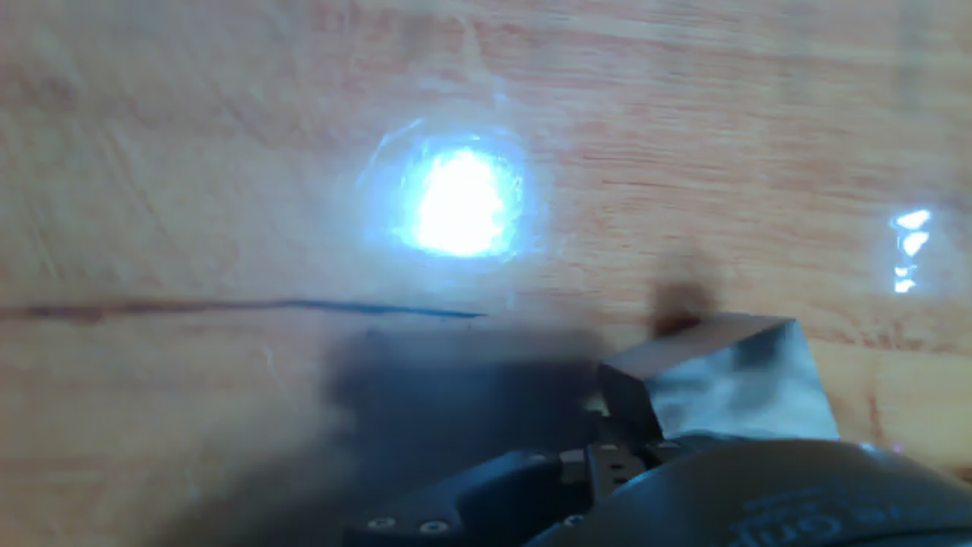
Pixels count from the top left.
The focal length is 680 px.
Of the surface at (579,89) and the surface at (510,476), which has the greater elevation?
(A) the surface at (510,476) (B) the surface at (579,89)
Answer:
A
